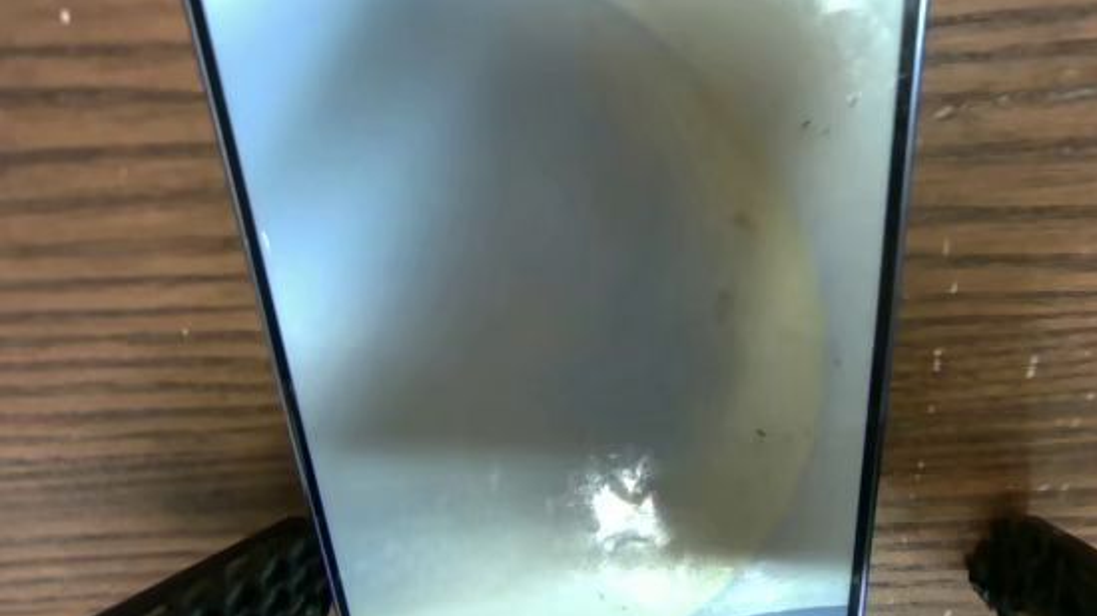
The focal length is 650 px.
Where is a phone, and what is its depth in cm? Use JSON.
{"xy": [569, 154], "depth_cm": 7.3}
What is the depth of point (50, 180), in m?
0.081
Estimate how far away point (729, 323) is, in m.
0.079
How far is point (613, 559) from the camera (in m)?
0.089
